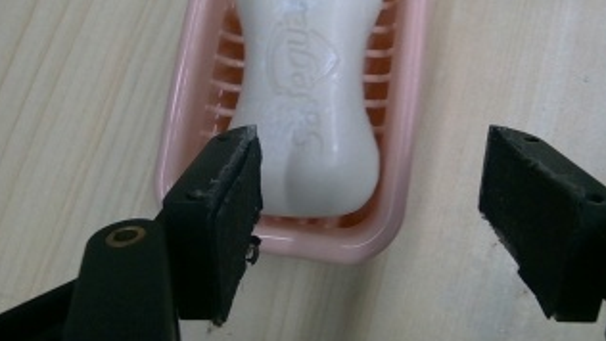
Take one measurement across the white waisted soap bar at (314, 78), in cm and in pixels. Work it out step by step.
Physical size ≈ 3.6 cm
Edges: (245, 77), (362, 79)
Apparent size = √((362 - 245)² + (79 - 77)²) = 117 px
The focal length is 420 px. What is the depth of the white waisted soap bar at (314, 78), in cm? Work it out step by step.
Distance = focal length × physical size / apparent size = 420 × 3.6 / 117 = 12.9 cm
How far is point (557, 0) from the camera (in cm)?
17.5
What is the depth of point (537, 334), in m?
0.155
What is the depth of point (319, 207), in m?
0.128
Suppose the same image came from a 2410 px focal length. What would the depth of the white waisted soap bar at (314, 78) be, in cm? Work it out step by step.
Distance = focal length × physical size / apparent size = 2410 × 3.6 / 117 = 74.2 cm
